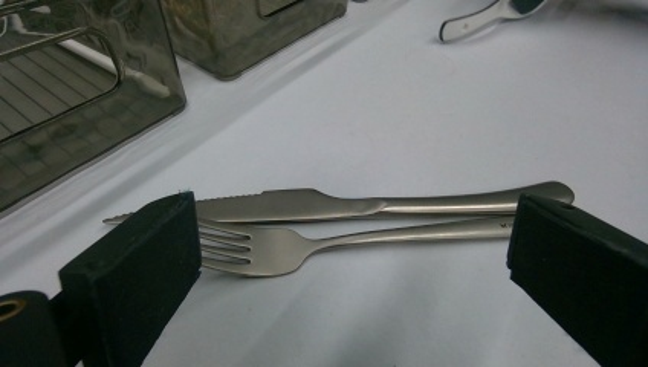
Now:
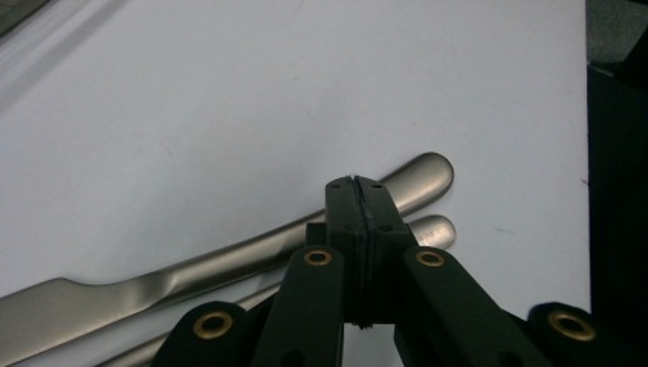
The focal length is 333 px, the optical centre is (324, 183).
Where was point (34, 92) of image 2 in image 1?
[286, 88]
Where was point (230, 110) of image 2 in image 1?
[408, 124]
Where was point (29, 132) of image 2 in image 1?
[285, 109]
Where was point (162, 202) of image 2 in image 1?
[368, 164]
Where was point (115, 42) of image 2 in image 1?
[333, 70]
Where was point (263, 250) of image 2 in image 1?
[436, 204]
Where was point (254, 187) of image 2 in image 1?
[426, 169]
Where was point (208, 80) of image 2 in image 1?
[394, 103]
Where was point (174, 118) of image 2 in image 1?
[373, 120]
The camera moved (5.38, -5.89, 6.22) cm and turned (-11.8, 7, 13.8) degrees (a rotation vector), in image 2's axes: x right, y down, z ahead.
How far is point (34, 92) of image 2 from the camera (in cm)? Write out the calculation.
In image 1: (286, 88)
Lens distortion: small
Without the rotation = (286, 88) rotated by (11.8, -7, -13.8) degrees = (206, 24)
Parallax in x = 206 - 34 = 172 px
Pixels from centre = 206 - 324 = -118 px
Depth = (focal length · move right - pixels from centre · move ahead) / parallax = (333 · 5.38 - (-118) · 6.22) / 172 = (1791.54 - (-733.96)) / 172 = 2525.5 / 172 = 14.7 cm
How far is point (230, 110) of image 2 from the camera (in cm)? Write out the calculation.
In image 1: (408, 124)
Lens distortion: small
Without the rotation = (408, 124) rotated by (11.8, -7, -13.8) degrees = (345, 37)
Parallax in x = 345 - 230 = 115 px
Pixels from centre = 345 - 324 = 21 px
Depth = (focal length · move right - pixels from centre · move ahead) / parallax = (333 · 5.38 - 21 · 6.22) / 115 = (1791.54 - 130.62) / 115 = 1660.92 / 115 = 14.4 cm
